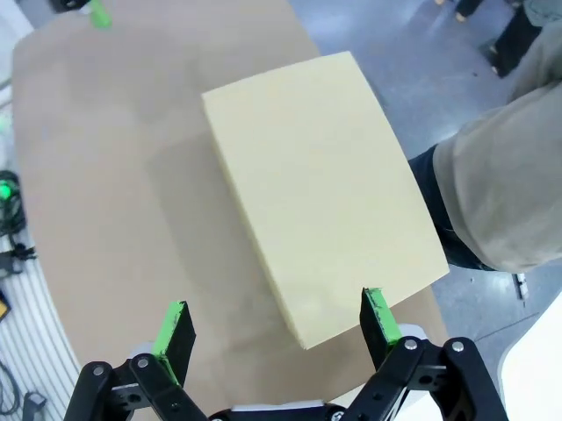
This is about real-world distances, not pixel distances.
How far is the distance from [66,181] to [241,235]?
1.033 feet

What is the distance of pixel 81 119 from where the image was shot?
1.516ft

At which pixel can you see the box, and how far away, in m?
(320, 188), 0.367 m

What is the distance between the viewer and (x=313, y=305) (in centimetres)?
34.7

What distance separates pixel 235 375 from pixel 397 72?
1725 mm

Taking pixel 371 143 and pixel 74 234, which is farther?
pixel 74 234

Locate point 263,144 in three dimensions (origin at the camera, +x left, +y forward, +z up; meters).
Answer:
(0.021, 0.366, 0.085)

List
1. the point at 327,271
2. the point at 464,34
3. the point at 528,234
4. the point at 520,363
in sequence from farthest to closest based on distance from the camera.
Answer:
the point at 464,34
the point at 520,363
the point at 528,234
the point at 327,271

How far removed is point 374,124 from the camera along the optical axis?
1.263ft

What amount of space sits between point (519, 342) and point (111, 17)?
1.094 m

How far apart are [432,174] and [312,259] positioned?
0.449 m

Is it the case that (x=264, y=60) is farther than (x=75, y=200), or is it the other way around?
(x=264, y=60)

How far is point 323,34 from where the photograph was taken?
156.8 centimetres

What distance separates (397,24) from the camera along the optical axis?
1659 mm

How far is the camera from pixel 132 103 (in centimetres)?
47.6

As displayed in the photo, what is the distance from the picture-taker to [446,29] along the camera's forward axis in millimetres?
1721

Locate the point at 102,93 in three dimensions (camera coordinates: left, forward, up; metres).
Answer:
(0.319, 0.473, 0.220)

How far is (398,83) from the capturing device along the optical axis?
157.6 centimetres
